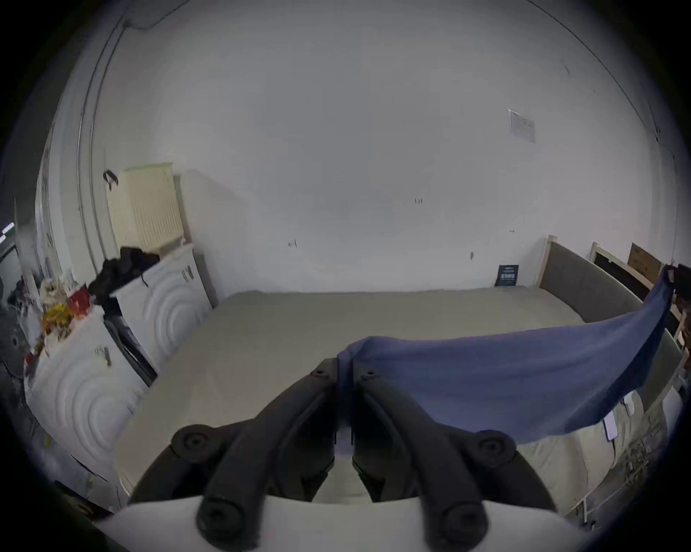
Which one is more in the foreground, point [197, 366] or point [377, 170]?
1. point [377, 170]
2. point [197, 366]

2.

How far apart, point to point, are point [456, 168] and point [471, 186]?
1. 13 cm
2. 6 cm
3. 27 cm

1.

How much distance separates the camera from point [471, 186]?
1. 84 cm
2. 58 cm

1.

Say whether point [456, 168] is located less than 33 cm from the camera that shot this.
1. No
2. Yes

1.

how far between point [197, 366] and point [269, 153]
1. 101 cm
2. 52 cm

1.

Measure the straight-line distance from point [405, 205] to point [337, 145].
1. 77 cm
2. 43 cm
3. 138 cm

2.

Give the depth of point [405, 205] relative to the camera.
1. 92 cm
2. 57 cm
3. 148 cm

1.

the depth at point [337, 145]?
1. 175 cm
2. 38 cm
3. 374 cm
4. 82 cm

4.

